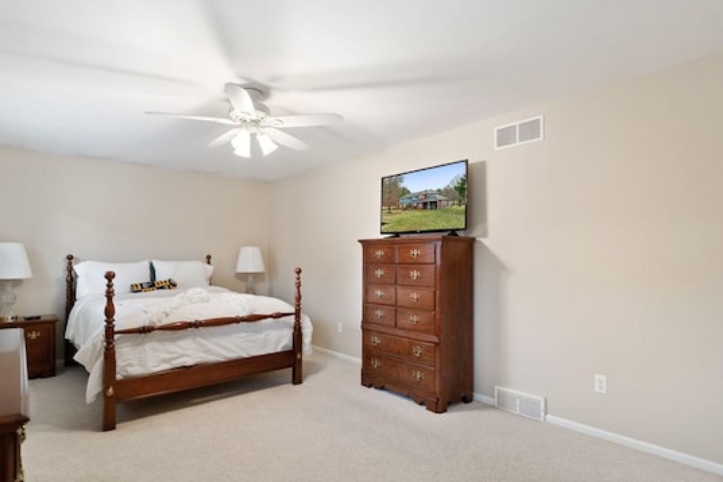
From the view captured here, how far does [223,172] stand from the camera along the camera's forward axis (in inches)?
217

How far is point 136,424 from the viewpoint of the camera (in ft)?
9.20

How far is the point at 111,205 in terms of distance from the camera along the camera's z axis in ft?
15.8

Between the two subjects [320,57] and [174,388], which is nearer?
[320,57]

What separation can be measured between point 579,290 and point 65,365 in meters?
5.14

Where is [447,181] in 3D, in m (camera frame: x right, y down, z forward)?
(0.75, -0.52, 3.64)

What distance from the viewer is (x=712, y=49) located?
2.42 metres

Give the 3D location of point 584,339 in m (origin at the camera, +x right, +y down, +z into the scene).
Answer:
(1.56, 0.70, 2.90)

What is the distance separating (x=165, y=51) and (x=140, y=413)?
8.38ft

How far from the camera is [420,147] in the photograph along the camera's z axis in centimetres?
406

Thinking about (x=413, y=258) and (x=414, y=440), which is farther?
(x=413, y=258)

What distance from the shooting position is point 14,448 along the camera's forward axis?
34.3 inches

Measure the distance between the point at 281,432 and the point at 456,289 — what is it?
174 centimetres

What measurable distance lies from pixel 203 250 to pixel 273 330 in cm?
242

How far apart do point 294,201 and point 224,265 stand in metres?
1.36

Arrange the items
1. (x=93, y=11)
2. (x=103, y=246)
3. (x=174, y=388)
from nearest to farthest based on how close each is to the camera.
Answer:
(x=93, y=11) → (x=174, y=388) → (x=103, y=246)

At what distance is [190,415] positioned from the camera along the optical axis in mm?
2990

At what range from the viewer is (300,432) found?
2733 mm

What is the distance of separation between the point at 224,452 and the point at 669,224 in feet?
10.1

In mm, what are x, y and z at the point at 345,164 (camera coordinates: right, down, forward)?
(-194, -906, 4877)

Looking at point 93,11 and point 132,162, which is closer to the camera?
point 93,11

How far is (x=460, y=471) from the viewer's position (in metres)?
2.29

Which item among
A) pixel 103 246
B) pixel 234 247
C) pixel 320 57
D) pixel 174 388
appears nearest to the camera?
pixel 320 57
